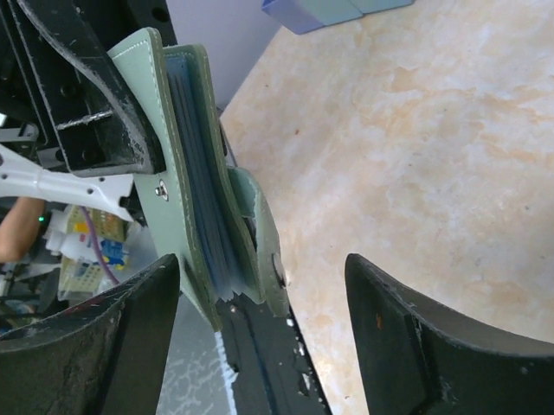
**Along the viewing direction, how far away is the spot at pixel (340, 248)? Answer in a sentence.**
That's 37.9 centimetres.

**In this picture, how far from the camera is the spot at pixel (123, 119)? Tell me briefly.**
Looks like 12.5 centimetres.

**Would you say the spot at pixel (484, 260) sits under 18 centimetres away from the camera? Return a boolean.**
False

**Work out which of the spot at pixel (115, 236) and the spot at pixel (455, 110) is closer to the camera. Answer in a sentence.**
The spot at pixel (455, 110) is the nearer one.

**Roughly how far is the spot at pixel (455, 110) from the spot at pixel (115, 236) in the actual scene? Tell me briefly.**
roughly 79.7 centimetres

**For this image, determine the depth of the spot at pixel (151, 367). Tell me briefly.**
10.9 centimetres from the camera.

